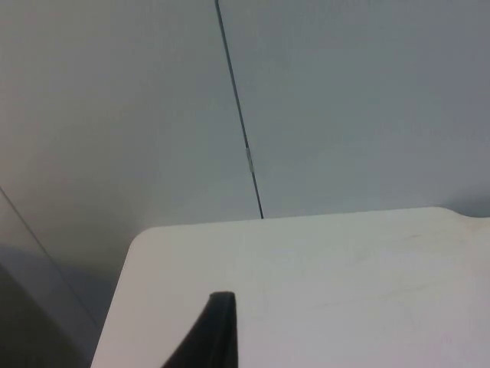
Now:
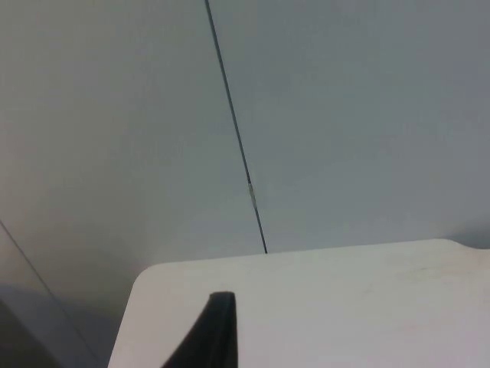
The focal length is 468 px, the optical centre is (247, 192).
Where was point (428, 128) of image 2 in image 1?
[428, 94]
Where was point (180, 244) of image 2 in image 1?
[177, 208]
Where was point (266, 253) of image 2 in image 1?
[262, 218]
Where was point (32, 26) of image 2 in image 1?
out of view
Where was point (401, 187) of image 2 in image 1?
[398, 154]
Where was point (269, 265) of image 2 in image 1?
[265, 230]
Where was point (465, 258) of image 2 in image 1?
[458, 226]
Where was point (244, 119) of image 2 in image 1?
[243, 81]
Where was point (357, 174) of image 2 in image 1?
[355, 140]
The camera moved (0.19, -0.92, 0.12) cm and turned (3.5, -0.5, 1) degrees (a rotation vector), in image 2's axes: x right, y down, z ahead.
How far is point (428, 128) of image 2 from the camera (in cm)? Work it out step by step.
In image 1: (428, 94)
Lens distortion: small
Corrected for the turn = (428, 94) rotated by (-3.5, 0.5, -1) degrees = (429, 120)
Shift in y = 120 - 128 = -8 px, too small to triangulate
Depth by eye ~ 60.2 cm
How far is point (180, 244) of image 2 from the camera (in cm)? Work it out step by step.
In image 1: (177, 208)
Lens distortion: small
Corrected for the turn = (177, 208) rotated by (-3.5, 0.5, -1) degrees = (181, 238)
Shift in y = 238 - 244 = -6 px, too small to triangulate
Depth by eye ~ 75.5 cm
